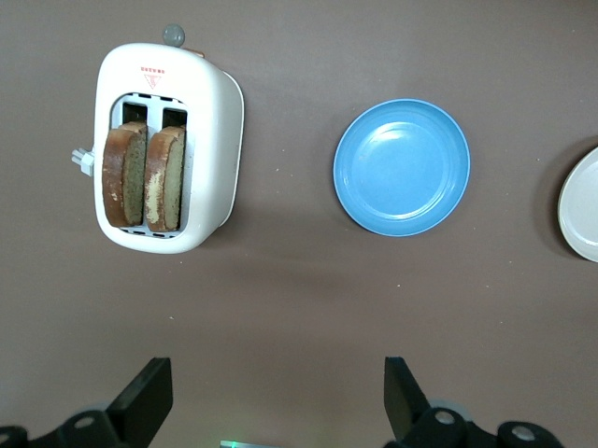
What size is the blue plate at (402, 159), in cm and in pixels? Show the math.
Real span ≈ 19.7 cm
Edges: (401, 99), (401, 235)
Span in pixels = 235 - 99 = 136 px
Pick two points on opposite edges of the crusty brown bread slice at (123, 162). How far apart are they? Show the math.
Real span ≈ 10.2 cm
Edges: (120, 226), (126, 123)
Span in pixels = √((126 - 120)² + (226 - 123)²) = 103 px
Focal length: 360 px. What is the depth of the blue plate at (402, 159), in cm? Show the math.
Depth = focal length · real span / span in pixels = 360 · 19.7 / 136 = 52.1 cm
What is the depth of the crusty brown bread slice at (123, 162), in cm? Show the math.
Depth = focal length · real span / span in pixels = 360 · 10.2 / 103 = 35.7 cm
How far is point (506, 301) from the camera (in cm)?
59.9
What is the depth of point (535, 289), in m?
0.594
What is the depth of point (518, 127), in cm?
53.2
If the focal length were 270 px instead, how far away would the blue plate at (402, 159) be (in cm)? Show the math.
Depth = focal length · real span / span in pixels = 270 · 19.7 / 136 = 39.1 cm
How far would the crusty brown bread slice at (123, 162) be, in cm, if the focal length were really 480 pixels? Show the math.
Depth = focal length · real span / span in pixels = 480 · 10.2 / 103 = 47.5 cm
